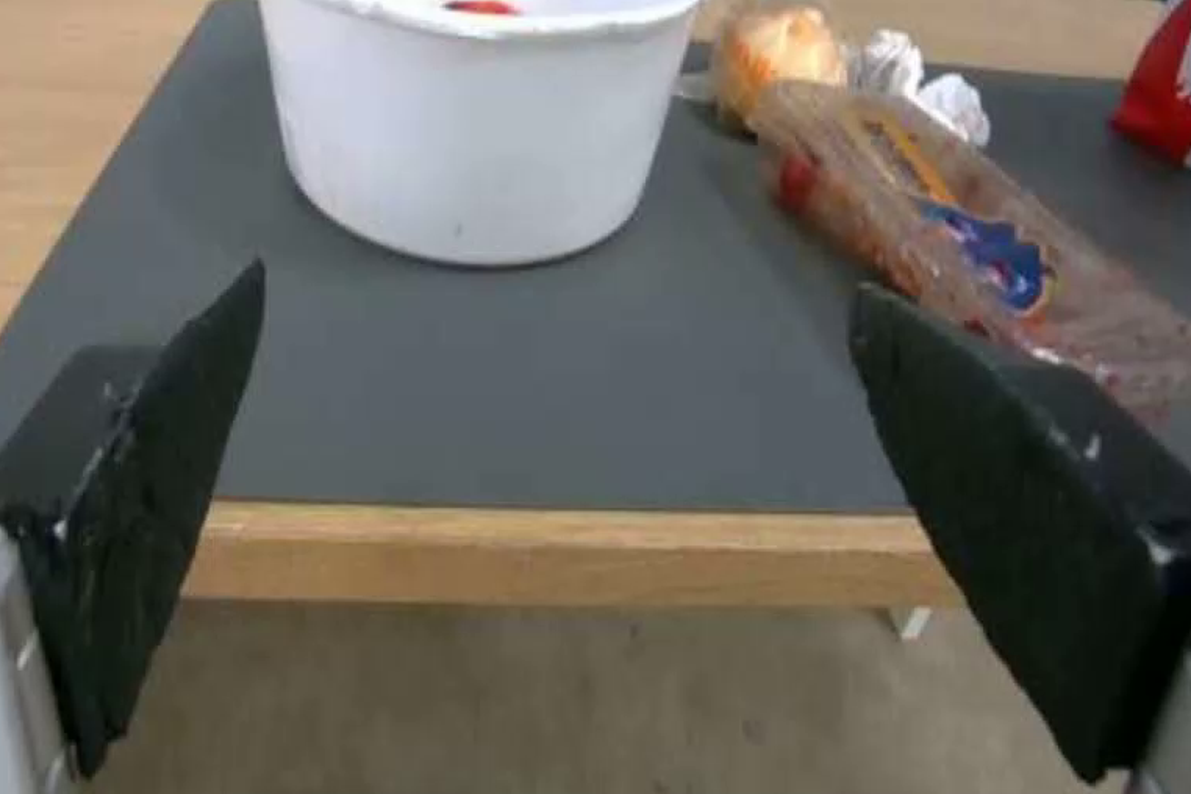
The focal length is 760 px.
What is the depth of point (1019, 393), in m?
0.094
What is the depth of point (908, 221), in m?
0.355
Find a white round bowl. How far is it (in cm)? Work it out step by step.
Pixel: (461, 138)
Edge pixels: (265, 21), (666, 111)
Size in the image = √((666 - 265)² + (111 - 21)²) = 411 px
Actual size ≈ 18.2 cm
Depth = focal length · actual size / size in the image = 760 · 18.2 / 411 = 33.7 cm
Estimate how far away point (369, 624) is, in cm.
121.0
